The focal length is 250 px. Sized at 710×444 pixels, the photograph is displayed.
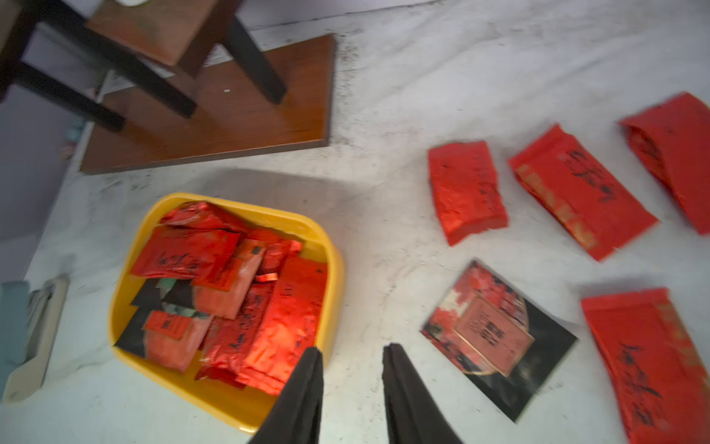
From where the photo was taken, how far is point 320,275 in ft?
0.78

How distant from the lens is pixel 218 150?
13.61 inches

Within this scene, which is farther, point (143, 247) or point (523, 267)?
point (143, 247)

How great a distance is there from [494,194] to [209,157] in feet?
1.18

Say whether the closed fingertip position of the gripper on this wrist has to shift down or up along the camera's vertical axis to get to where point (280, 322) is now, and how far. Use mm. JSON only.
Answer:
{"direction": "down", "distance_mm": 36}

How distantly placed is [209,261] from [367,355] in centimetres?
18.3

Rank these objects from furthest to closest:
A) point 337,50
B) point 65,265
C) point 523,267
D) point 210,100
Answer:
point 65,265 → point 210,100 → point 337,50 → point 523,267

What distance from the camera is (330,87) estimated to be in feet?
1.04

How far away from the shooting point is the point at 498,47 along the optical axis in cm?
27.7

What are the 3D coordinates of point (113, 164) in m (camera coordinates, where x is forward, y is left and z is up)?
(0.412, 0.393, 0.081)

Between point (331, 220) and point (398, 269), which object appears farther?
point (331, 220)

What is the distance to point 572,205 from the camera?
212mm

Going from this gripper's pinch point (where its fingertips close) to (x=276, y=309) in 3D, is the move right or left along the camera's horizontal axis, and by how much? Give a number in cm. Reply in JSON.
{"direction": "left", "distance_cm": 6.6}

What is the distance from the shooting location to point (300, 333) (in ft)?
0.71

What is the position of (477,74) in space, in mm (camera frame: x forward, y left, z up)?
(277, -141, 148)

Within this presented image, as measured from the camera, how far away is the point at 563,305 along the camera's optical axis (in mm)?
206

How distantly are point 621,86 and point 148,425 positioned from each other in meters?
0.60

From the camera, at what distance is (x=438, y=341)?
0.732 ft

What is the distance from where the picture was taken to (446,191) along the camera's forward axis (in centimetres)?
23.1

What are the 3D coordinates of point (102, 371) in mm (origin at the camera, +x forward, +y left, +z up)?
(331, 331, -192)

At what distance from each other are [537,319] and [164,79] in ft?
1.61

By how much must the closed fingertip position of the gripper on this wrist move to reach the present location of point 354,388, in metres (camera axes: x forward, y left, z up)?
(0.142, -0.003, -0.101)

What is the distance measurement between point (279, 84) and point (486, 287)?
12.44 inches

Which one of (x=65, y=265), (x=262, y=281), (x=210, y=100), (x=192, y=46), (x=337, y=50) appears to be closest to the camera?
(x=192, y=46)

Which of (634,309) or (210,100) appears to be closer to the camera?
(634,309)

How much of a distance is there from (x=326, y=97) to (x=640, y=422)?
38.0 cm

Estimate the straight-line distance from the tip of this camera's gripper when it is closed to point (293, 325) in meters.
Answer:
0.14
